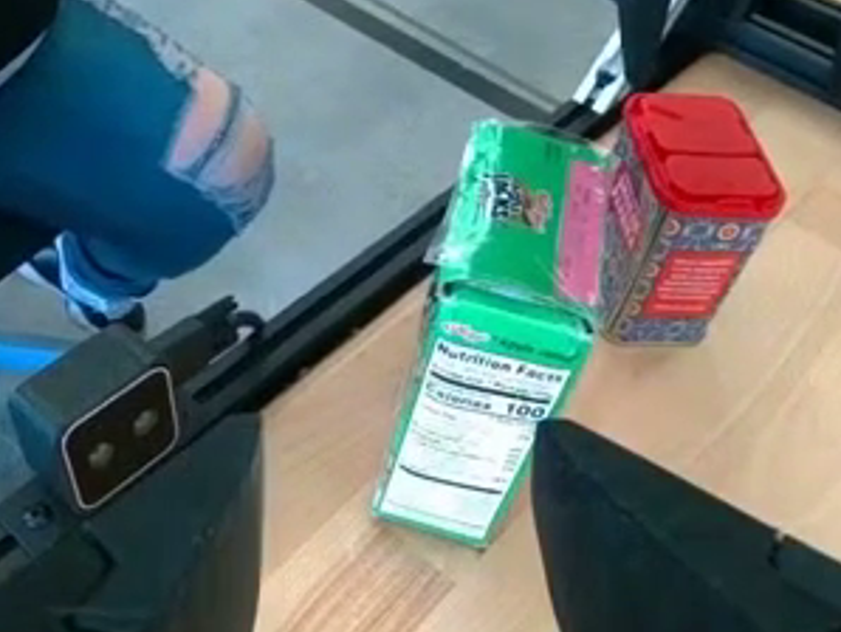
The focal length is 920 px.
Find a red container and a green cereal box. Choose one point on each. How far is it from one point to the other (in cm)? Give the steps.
Red container: pixel (695, 184), depth ≈ 32.8 cm
Green cereal box: pixel (512, 303), depth ≈ 22.9 cm
Difference across the image ≈ 9.6 cm
Depth difference = 32.8 − 22.9 = 9.9 cm
Straight-line distance = √(difference across the image² + depth difference²) = √(9.6² + 9.9²) = 13.8 cm
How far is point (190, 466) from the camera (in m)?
0.09
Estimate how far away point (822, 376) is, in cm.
37.8
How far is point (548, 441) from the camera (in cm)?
10.2
